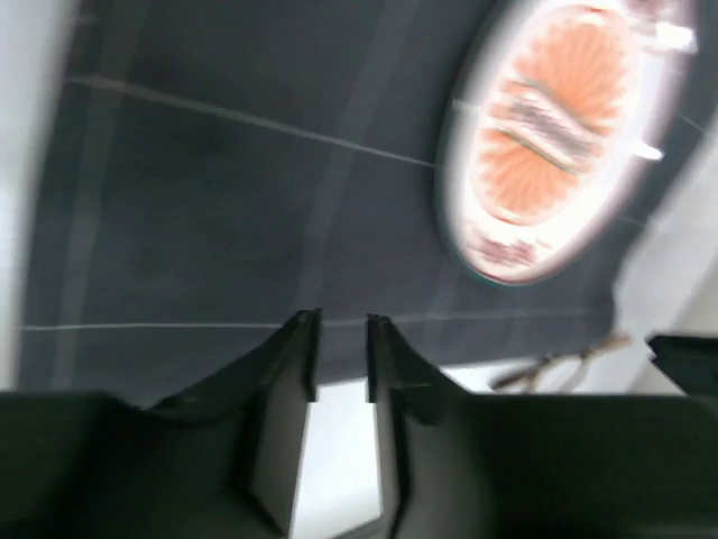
<question>Which one is closer to the lens, the point at (486, 206) or the point at (45, 245), in this image?</question>
<answer>the point at (45, 245)</answer>
<question>Tell me if the point at (536, 198) is farther away than the point at (276, 386). Yes or no?</question>
<answer>yes</answer>
<question>depth of the point at (471, 164)
A rough figure will do. Don't use digits.</question>
<answer>twenty-four centimetres</answer>
<question>Tell me the distance from the viewpoint to the point at (711, 122). A rough figure will do. Don't use digits.</question>
<answer>thirty-nine centimetres</answer>
<question>The point at (333, 329) is how far from the camera? A rough figure will do. Don't use digits.</question>
<answer>twenty-five centimetres</answer>
<question>Please compute the straight-line distance between the point at (536, 198) and the point at (486, 206). A rough figure will do. Don't use digits.</question>
<answer>five centimetres</answer>
